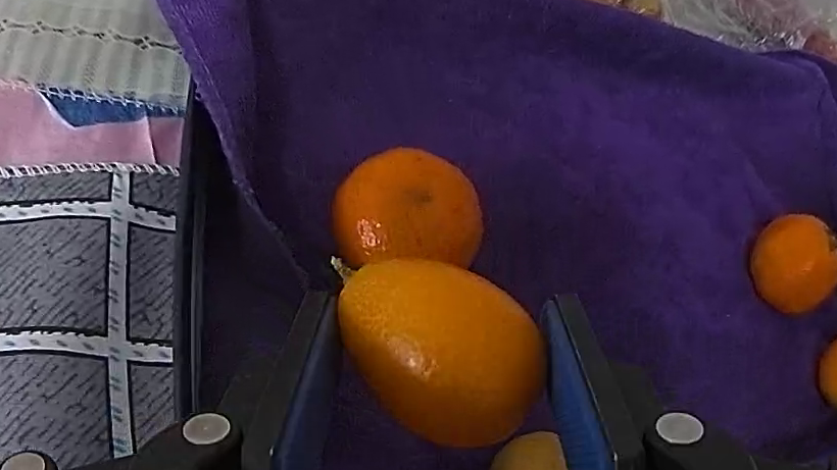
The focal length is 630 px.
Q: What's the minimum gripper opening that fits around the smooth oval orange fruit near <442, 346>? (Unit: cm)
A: About 4.0 cm
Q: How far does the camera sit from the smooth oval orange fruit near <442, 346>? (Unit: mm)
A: About 101 mm
